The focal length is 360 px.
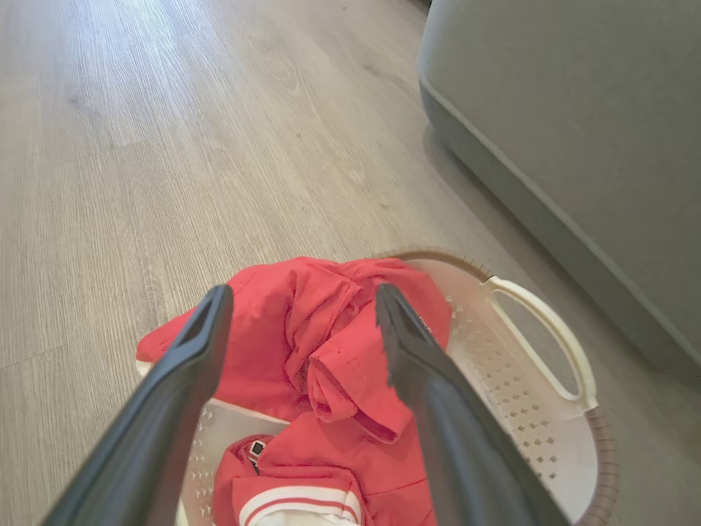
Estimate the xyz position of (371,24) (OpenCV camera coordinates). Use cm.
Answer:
(4.6, -53.5, 78.1)

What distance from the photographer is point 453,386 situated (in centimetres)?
7.5

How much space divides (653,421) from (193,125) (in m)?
0.757

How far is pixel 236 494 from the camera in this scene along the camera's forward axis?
0.248 meters

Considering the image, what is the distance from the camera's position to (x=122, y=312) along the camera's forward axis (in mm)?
415

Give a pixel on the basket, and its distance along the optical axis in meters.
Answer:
(542, 409), 0.300 meters

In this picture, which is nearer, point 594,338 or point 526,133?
point 526,133

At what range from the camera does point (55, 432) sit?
13.57 inches

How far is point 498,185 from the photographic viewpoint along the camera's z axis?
0.468m

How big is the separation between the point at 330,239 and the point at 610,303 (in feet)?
1.078

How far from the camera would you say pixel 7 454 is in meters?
0.329

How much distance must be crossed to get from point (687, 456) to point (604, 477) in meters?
0.277

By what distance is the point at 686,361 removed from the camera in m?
0.351

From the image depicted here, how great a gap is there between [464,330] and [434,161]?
0.328 m

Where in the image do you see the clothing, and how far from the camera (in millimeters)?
(301, 343), 288 millimeters

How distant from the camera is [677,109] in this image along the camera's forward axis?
0.277 metres

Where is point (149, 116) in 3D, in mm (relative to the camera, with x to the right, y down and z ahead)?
(-354, -259, 583)

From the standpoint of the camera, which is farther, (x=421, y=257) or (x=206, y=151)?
(x=206, y=151)

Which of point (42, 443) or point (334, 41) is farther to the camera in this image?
point (334, 41)
